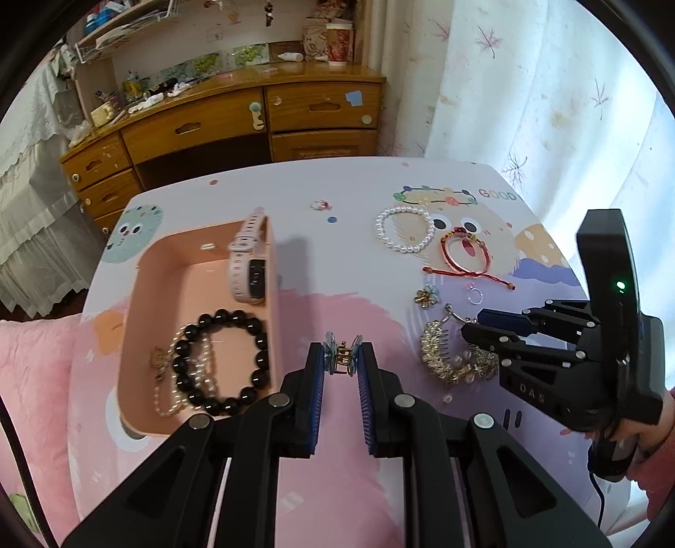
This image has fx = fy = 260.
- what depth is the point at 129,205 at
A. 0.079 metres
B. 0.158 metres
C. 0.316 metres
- C.
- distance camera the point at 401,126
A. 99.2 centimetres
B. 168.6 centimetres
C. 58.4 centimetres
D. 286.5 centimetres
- C.
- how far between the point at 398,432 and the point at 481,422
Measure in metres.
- 0.027 metres
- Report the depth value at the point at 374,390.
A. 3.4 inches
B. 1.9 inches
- A.
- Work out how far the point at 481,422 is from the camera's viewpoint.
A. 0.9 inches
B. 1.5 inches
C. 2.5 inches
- C.
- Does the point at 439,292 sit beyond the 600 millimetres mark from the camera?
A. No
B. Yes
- A.
